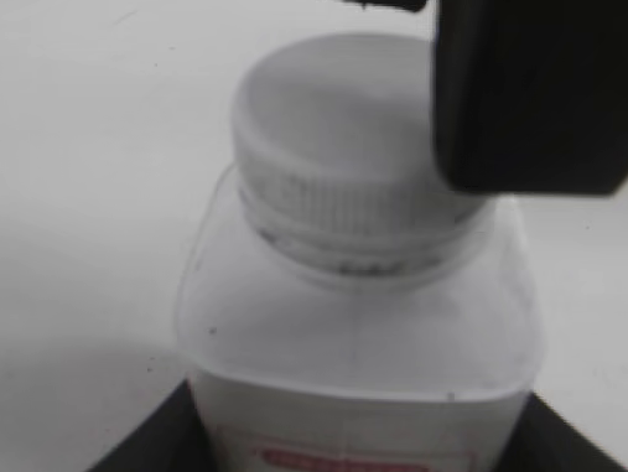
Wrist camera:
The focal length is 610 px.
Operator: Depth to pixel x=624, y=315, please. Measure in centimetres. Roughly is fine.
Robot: 19
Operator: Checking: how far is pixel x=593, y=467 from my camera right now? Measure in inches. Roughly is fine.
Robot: 3
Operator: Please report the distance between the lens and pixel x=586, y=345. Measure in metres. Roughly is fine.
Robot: 0.18
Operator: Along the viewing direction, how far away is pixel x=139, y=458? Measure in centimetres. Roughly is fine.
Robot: 9
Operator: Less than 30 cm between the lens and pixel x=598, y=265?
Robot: Yes.
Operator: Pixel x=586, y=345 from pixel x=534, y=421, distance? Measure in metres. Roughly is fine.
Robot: 0.10
